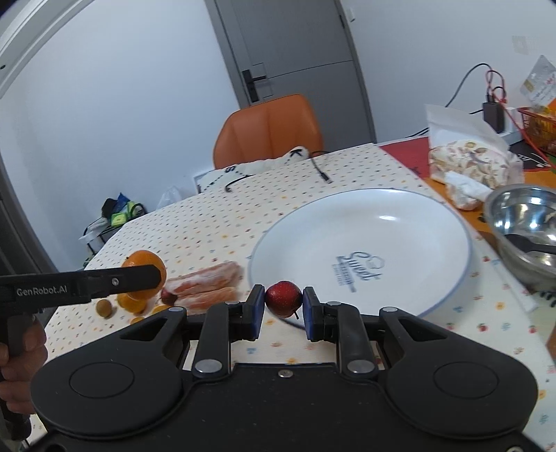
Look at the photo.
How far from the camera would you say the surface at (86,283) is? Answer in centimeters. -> 10.9
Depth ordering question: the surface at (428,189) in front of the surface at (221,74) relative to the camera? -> yes
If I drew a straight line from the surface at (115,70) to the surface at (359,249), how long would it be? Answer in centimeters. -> 211.5
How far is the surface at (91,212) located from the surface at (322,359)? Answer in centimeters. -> 247.4
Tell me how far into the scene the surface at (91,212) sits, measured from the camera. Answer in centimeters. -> 187.4
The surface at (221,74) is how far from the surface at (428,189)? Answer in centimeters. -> 167.0
